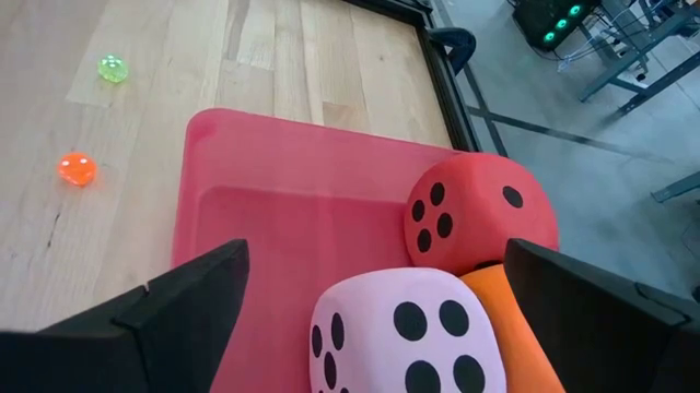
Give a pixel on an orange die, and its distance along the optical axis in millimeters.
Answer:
[514,334], 193 millimeters

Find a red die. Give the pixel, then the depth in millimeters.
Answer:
(470, 207), 233 millimeters

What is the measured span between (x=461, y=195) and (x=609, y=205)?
245.7 cm

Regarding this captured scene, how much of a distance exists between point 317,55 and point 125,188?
23.7 cm

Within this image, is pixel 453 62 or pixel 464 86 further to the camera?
pixel 464 86

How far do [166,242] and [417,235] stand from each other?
174mm

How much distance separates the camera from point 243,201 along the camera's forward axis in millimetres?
254

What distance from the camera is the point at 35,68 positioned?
0.798 feet

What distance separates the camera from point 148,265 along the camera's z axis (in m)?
0.21

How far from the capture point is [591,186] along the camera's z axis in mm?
2184

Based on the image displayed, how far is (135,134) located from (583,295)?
27.1cm

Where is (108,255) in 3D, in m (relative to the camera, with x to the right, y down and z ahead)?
(-0.138, 0.035, 0.203)

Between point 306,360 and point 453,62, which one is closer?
point 306,360

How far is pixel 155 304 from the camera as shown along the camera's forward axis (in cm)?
6.6

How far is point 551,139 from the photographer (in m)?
2.29

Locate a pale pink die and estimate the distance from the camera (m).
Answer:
(399, 326), 0.161 m

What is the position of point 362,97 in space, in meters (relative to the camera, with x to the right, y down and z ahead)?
(0.016, -0.103, 0.370)

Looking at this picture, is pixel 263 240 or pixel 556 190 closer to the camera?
pixel 263 240

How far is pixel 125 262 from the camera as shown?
8.05 inches

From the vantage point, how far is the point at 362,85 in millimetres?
380
